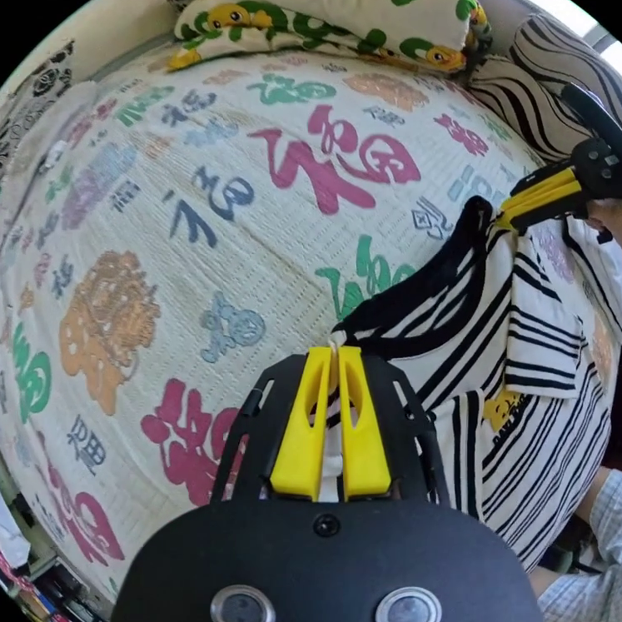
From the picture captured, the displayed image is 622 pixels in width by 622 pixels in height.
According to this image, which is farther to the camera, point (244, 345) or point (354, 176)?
point (354, 176)

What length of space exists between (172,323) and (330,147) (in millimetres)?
286

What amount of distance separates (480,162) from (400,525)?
0.508m

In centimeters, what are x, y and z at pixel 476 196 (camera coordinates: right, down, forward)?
(23.6, -17.9, 26.9)

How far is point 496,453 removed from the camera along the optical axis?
0.192m

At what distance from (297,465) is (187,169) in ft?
1.126

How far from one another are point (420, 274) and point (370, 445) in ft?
0.693

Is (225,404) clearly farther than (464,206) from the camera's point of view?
No

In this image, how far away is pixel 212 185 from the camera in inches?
9.83

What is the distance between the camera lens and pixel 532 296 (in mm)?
235

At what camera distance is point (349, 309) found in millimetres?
222

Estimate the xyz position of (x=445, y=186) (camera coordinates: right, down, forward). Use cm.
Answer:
(18.3, -18.4, 27.4)

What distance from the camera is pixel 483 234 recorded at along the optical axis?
24.9 centimetres

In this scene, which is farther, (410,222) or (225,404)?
(410,222)

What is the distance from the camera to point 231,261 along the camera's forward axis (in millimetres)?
229

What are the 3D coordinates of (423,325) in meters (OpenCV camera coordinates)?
(0.114, 0.013, 0.221)

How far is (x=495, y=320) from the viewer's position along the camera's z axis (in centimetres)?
22.6

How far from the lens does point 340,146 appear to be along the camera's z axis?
0.902 ft

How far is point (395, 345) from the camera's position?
216 mm

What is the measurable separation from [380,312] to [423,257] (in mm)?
86

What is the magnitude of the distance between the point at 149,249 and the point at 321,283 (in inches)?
7.95
